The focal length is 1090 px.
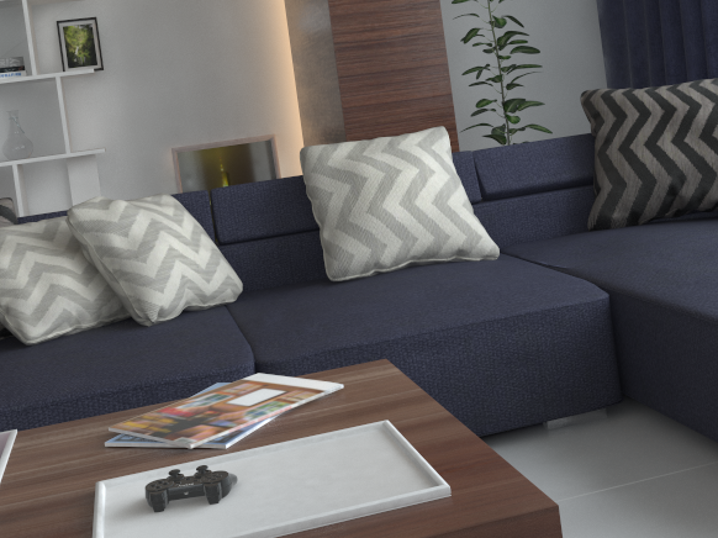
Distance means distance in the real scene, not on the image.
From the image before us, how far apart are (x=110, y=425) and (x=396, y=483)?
65cm

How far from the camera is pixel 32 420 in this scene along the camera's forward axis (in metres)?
2.27

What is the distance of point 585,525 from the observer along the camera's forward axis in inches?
79.6

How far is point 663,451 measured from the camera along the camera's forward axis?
2.32m

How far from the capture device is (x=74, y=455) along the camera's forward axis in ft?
5.58

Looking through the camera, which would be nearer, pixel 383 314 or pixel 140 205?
pixel 383 314

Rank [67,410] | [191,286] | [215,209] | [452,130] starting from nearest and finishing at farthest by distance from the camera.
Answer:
[67,410], [191,286], [215,209], [452,130]

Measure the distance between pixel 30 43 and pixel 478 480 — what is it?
3960 millimetres

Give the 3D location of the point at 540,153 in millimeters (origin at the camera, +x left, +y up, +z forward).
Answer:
(-582, 367, 3453)

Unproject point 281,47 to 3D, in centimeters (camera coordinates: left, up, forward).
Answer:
(38, 109, 530)

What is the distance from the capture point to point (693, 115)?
3.23m

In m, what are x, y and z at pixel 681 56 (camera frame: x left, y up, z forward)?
(-1.46, 0.95, 4.79)

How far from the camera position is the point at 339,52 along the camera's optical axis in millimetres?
4197

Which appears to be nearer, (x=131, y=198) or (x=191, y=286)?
(x=191, y=286)

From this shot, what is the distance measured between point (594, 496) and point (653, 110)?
1.55 m

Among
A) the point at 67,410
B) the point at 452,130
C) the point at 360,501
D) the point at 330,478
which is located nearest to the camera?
the point at 360,501

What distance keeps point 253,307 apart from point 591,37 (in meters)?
3.25

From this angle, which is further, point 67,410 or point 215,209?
point 215,209

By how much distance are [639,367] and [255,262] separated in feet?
3.96

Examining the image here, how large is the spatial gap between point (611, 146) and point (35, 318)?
1.75 metres

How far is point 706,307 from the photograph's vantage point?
220 centimetres

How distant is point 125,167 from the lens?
522 cm

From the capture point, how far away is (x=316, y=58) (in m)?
4.58
